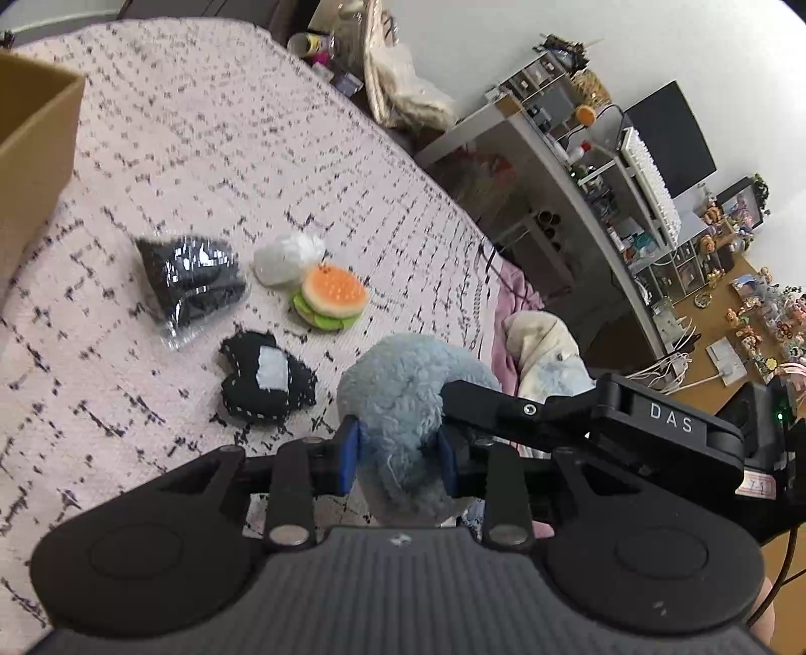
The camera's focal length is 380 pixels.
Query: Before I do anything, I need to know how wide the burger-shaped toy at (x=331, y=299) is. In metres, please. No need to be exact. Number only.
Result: 0.05
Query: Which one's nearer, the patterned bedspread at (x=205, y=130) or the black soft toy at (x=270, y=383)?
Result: black soft toy
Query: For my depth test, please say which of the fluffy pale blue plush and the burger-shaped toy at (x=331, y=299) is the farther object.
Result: burger-shaped toy
